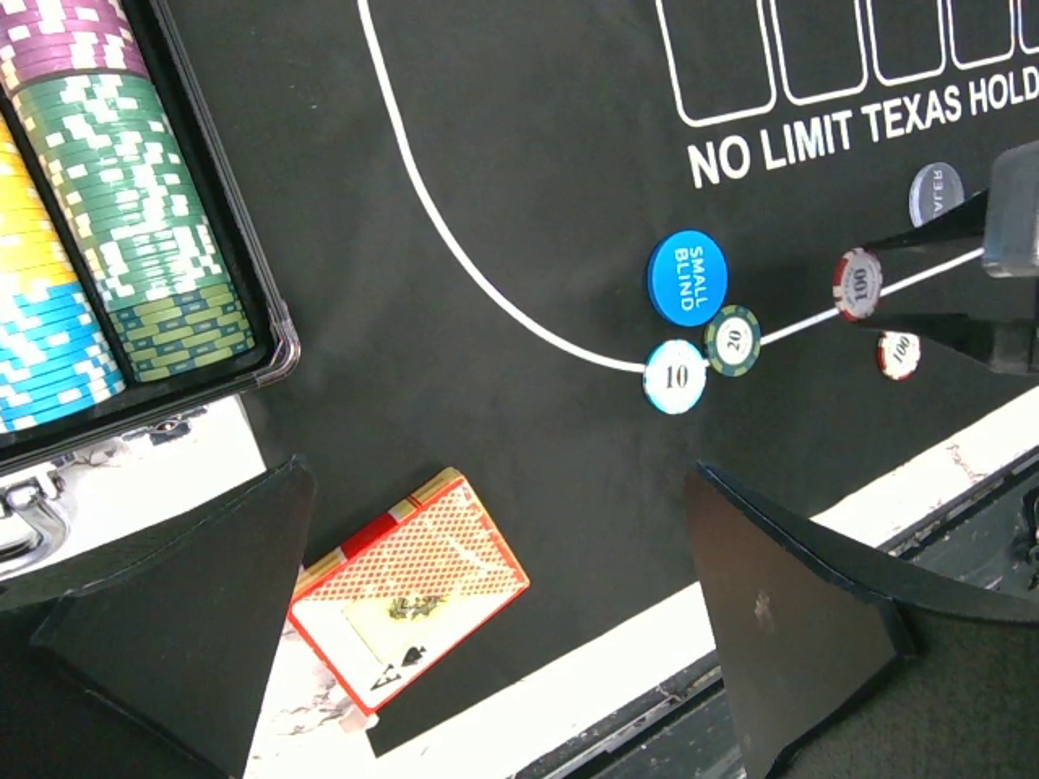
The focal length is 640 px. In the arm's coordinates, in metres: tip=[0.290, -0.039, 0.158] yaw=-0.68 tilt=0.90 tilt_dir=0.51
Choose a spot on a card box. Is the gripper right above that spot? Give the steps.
Card box: at (406, 591)
Going straight down, the gripper lands at: (371, 424)
Offset right in the image ≈ 0.010 m
Offset up in the image ≈ -0.070 m
Image right, in the arm's axes = (cos(yaw), sin(yaw)) = (cos(-0.68), sin(-0.68)) = (0.778, -0.629)
Image up, in the arm's axes = (-sin(yaw), cos(yaw)) = (0.629, 0.778)
Move = offset right × image right + offset up × image up = 0.010 × (0.778, -0.629) + (-0.070) × (0.629, 0.778) = (-0.036, -0.061) m
New position = tip + move = (0.290, -0.039) + (-0.036, -0.061) = (0.254, -0.100) m
Length of the move = √((-0.036)² + (-0.061)²) = 0.071 m
Lined up (within 0.02 m)? 0.071 ≥ 0.02, so no
